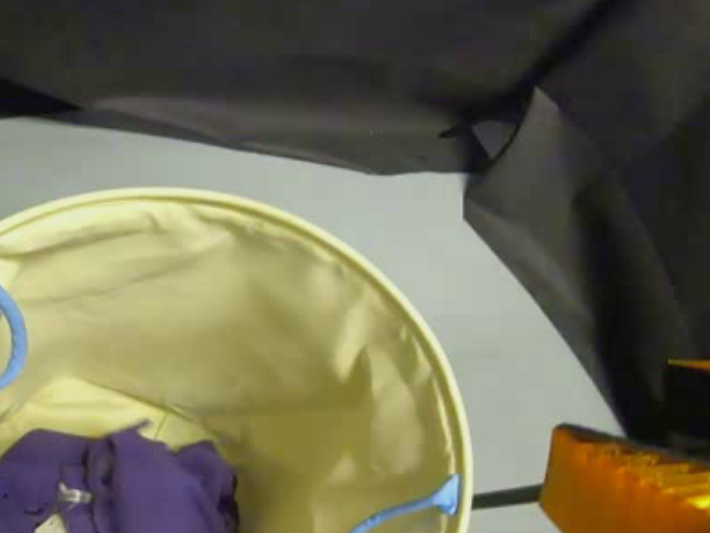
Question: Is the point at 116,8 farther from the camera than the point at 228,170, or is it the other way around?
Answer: The point at 228,170.

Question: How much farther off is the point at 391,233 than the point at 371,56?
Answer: Around 0.207 m.

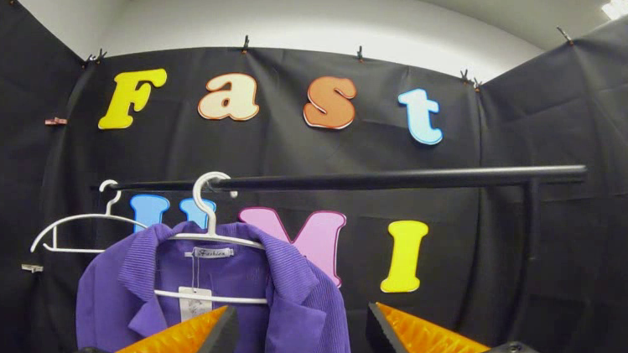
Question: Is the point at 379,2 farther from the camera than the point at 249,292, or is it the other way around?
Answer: The point at 379,2.

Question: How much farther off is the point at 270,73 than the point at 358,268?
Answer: Around 0.191 m.

